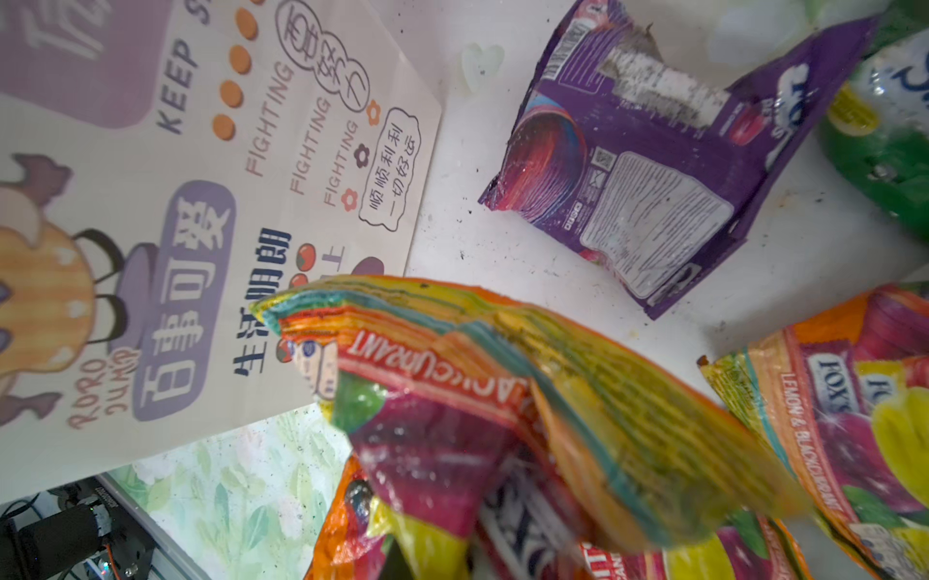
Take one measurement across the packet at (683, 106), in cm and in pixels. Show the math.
Real size ~ 13.4 cm
Edge pixels: (557, 27), (782, 168)
Apparent size = sqrt((782 - 557)**2 + (168 - 27)**2) = 266 px
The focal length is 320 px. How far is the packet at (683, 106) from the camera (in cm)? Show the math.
Depth = focal length * real size / apparent size = 320 * 13.4 / 266 = 16.1 cm
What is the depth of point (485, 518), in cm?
6.3
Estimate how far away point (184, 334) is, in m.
0.131
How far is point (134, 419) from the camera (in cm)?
12.3
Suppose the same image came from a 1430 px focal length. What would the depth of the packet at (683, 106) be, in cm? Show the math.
Depth = focal length * real size / apparent size = 1430 * 13.4 / 266 = 72.0 cm
